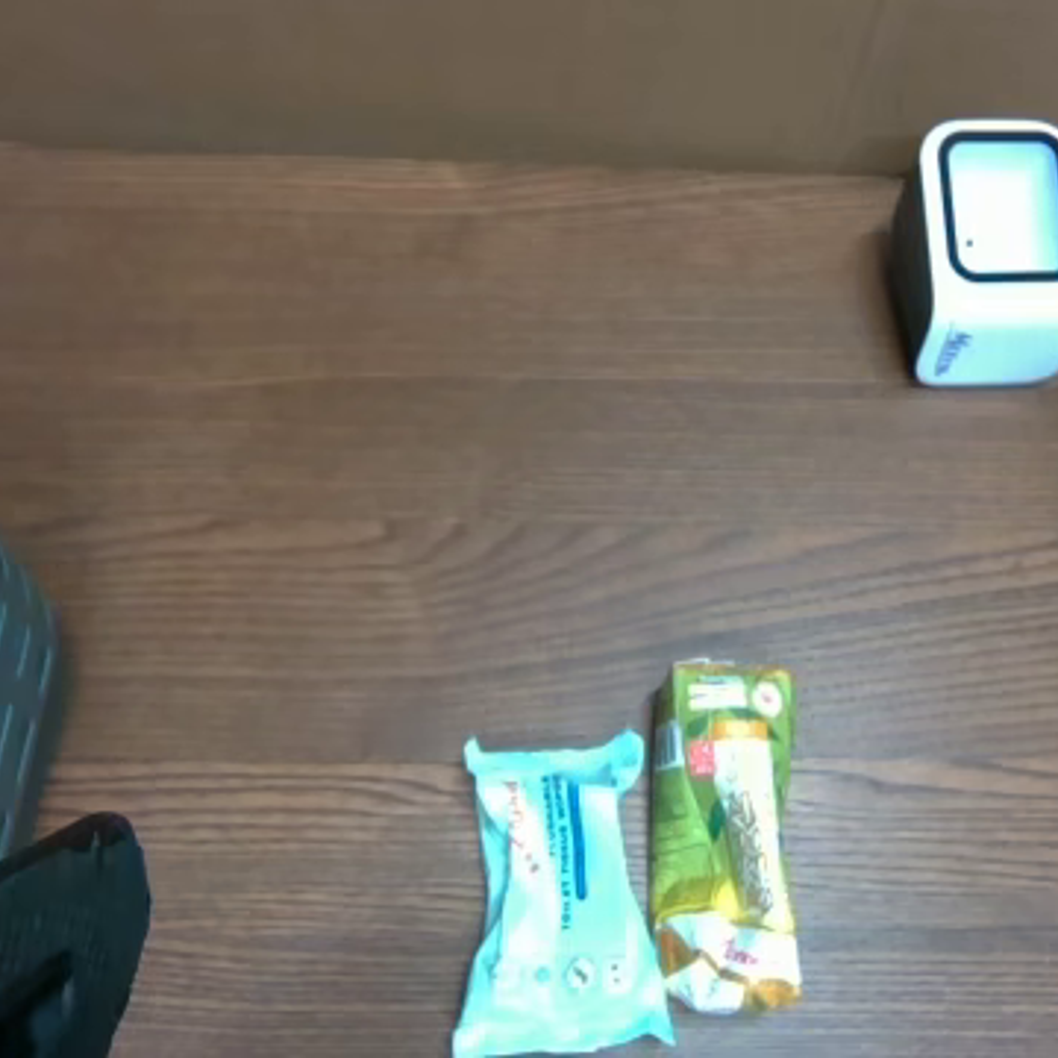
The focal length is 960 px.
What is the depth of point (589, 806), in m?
0.394
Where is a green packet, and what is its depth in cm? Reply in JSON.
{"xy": [727, 703], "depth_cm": 39.9}
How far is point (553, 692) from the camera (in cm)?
44.5
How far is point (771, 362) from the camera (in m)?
0.535
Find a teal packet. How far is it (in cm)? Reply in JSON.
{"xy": [562, 997], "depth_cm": 36.6}
